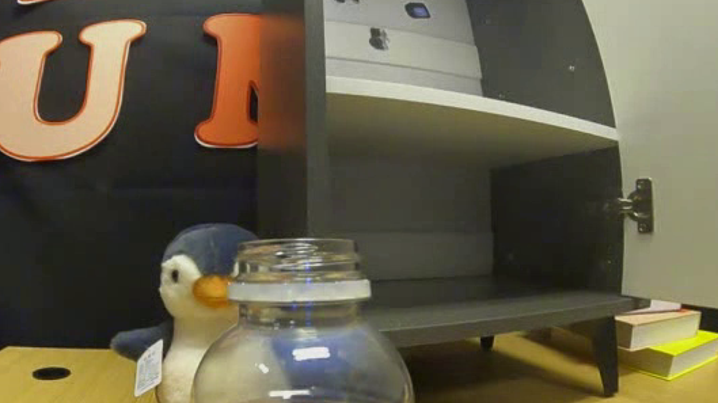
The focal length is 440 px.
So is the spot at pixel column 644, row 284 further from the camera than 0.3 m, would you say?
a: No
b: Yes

b

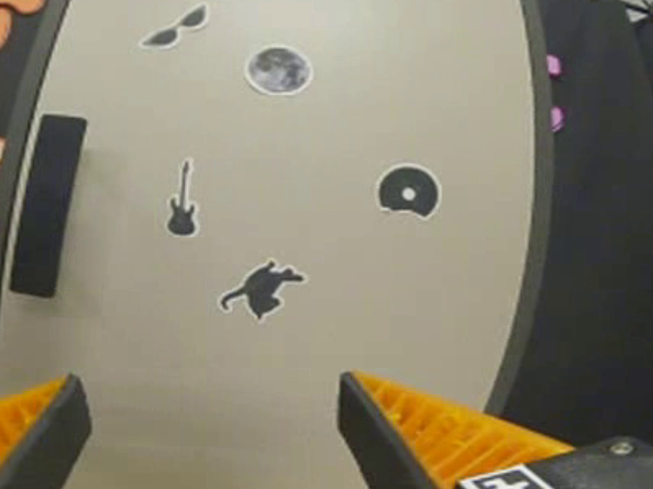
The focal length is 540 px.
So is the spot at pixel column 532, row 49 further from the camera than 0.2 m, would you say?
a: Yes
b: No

a

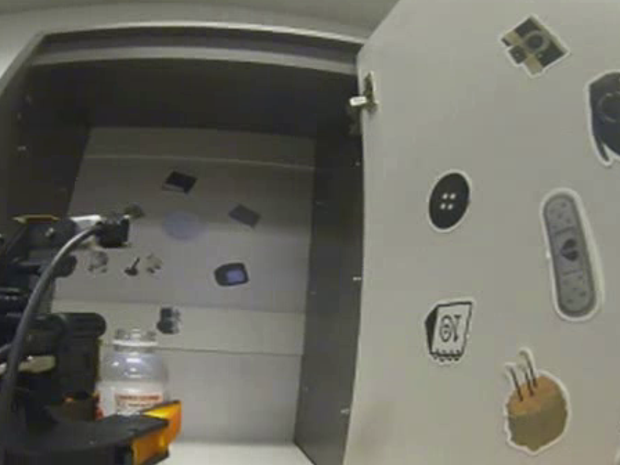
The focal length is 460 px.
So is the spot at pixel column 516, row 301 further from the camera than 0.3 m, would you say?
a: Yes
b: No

b

